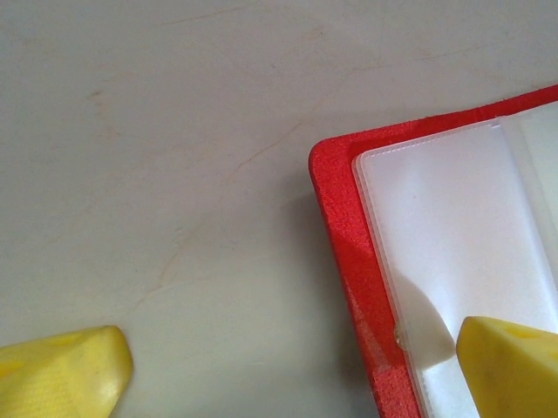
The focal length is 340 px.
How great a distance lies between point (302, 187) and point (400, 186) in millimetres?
29

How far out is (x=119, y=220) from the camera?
94 millimetres

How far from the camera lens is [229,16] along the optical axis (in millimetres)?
105

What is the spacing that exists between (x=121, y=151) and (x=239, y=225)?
3.9 cm

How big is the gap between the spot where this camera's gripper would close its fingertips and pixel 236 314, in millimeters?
15

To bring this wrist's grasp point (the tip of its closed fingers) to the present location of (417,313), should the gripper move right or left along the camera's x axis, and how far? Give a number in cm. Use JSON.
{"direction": "right", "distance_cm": 3.8}

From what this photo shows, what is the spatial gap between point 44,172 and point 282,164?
6.6 cm

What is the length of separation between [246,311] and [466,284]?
0.225 feet

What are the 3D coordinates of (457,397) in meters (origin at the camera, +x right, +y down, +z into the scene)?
(0.052, 0.055, 0.098)

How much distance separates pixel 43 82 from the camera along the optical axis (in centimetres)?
9.4

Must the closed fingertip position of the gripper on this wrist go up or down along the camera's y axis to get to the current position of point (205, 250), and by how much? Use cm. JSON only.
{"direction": "up", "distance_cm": 2.3}

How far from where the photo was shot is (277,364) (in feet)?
0.325

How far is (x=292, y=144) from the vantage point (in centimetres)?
10.5

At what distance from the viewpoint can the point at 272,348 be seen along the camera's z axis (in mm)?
99

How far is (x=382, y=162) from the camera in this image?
100 millimetres

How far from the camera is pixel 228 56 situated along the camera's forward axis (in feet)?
0.342

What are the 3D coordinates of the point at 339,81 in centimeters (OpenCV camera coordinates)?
(1.9, -4.1, 11.0)

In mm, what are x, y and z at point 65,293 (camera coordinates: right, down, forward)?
(-57, 23, 90)

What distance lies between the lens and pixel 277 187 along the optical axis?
0.103m

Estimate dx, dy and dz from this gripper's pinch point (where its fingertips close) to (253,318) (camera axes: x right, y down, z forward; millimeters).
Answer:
(-9, -3, 5)

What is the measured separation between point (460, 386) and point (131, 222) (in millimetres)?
106

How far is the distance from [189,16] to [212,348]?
98 millimetres
